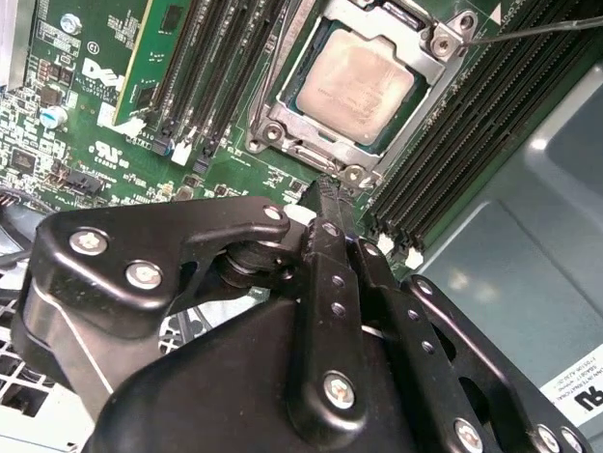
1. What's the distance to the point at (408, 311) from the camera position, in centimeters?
Roughly 9.4 centimeters
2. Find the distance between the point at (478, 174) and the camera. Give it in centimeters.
Roughly 20.0 centimeters
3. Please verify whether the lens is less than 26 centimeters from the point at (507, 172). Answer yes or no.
Yes
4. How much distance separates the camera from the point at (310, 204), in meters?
Roughly 0.152 meters
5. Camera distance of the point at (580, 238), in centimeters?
Roughly 14.7 centimeters
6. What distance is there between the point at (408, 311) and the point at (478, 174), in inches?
Roughly 5.3 inches
